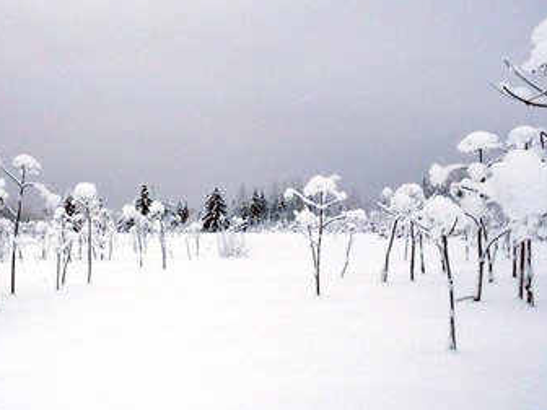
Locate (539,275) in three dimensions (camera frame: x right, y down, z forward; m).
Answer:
(8.29, 2.16, 16.82)

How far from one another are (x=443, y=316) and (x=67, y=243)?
38.0 ft

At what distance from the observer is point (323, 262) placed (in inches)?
928

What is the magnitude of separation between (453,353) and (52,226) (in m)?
17.6

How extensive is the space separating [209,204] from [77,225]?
1517 inches

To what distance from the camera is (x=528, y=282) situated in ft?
40.1

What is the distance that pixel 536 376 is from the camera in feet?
22.5

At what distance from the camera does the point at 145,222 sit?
2573cm

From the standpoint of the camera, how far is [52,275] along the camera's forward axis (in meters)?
18.0

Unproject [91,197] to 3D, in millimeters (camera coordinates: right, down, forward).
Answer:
(-6986, -266, 16764)

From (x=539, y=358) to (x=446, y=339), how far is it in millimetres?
1447

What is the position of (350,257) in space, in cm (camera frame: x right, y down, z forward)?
(369, 262, 2518)

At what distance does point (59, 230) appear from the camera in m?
15.9

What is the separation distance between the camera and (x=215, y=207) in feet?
191

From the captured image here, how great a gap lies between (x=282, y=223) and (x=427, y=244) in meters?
29.5

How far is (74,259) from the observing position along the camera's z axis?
26048 millimetres

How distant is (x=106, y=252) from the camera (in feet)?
104
